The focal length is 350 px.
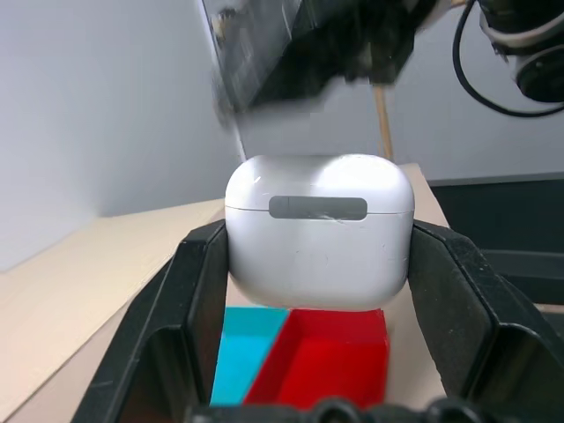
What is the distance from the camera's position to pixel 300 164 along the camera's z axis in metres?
0.092

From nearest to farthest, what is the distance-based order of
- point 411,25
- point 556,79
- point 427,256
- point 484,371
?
point 484,371 → point 427,256 → point 411,25 → point 556,79

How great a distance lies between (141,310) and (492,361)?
0.064 metres

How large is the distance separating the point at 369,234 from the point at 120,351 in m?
0.060

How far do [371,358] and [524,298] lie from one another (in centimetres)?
20.8

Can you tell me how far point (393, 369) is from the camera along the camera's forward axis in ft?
0.779

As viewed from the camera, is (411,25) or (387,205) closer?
(387,205)

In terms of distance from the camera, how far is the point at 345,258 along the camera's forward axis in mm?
89

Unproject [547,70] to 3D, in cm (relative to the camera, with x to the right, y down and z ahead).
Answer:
(17.4, -9.4, 22.3)

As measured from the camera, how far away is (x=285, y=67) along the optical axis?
8.1 centimetres

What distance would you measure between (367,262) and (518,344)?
37mm

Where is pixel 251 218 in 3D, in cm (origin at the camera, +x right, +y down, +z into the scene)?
(-0.8, 0.2, 9.1)

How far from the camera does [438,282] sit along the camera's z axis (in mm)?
78

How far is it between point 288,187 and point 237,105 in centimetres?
2.4

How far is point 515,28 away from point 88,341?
1.509ft

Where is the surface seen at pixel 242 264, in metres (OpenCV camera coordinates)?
(-0.011, 0.014, 0.095)

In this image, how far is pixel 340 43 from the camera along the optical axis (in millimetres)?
96

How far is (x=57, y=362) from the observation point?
0.344m

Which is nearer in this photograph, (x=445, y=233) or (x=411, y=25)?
(x=445, y=233)

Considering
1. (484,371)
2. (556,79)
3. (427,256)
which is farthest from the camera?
(556,79)

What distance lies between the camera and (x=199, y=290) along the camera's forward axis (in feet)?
0.220

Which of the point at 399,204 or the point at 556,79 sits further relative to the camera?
the point at 556,79

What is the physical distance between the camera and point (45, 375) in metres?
0.328
